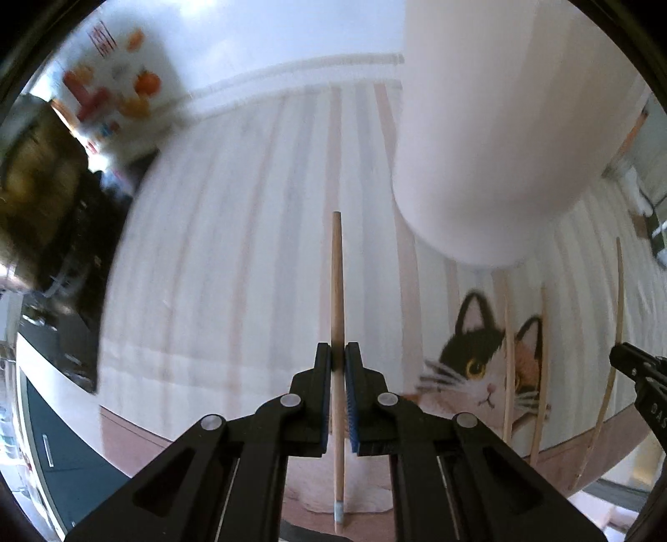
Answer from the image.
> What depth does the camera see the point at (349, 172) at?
0.237 m
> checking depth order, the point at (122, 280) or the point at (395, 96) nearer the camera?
The point at (122, 280)
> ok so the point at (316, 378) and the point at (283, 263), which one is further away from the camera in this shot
The point at (283, 263)
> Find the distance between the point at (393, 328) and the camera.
0.188 m
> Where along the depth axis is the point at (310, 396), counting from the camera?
0.083 m
